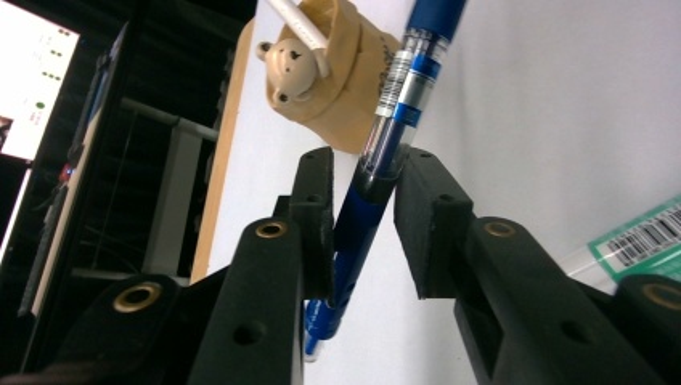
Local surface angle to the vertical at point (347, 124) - 7 deg
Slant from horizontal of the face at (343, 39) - 80 deg
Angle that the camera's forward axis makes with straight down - 50 deg
